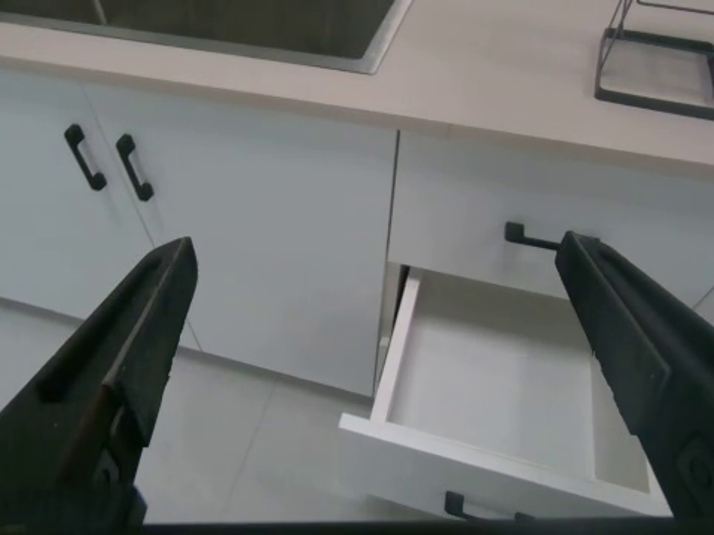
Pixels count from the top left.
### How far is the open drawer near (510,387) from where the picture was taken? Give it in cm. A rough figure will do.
75 centimetres

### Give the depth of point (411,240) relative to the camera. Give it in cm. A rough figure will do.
63 centimetres

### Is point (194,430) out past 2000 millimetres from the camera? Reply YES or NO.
NO

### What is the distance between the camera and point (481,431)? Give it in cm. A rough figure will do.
70 centimetres

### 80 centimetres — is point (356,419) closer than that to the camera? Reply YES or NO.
YES

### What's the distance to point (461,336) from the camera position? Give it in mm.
802 millimetres

